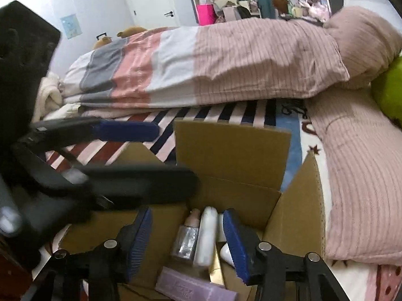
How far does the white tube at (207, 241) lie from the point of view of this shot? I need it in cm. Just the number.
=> 21.5
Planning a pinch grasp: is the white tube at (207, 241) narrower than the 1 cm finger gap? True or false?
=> False.
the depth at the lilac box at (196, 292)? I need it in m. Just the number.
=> 0.167
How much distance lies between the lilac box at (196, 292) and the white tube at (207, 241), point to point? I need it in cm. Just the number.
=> 7.1
